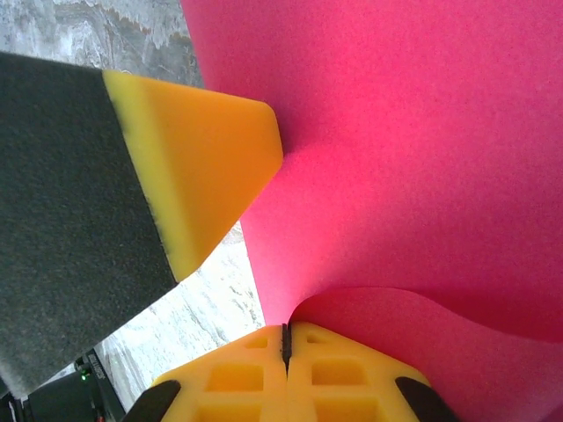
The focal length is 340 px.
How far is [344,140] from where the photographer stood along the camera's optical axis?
71mm

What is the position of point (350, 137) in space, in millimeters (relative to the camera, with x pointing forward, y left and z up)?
(70, -14, 15)

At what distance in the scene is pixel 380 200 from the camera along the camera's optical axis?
2.65 inches

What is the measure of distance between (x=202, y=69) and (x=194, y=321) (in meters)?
0.10

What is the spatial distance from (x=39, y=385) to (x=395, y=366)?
63 mm

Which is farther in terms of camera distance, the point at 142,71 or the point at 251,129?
the point at 142,71

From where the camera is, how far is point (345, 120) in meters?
0.07

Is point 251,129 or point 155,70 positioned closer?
point 251,129

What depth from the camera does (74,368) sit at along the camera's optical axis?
38.6 cm

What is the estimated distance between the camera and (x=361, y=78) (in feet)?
0.21

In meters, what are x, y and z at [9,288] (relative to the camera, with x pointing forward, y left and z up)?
(0.051, 0.041, -0.012)

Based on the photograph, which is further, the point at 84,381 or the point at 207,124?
the point at 84,381

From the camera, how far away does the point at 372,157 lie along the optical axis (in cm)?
6.7

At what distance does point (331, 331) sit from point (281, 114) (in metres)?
0.05

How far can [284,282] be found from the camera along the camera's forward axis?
0.10m

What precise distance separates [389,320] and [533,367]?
0.03m

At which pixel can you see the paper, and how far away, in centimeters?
(422, 132), 5.8 centimeters

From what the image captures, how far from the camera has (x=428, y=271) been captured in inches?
2.47
